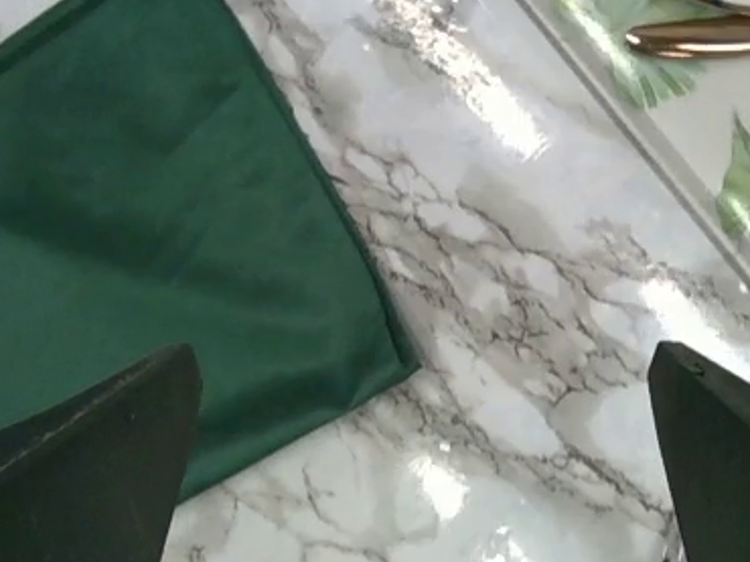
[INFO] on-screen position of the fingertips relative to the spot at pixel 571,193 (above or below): below
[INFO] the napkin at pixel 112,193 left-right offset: left by 0.161 meters
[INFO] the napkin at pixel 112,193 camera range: 0.391 meters
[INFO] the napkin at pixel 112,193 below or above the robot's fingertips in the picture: above
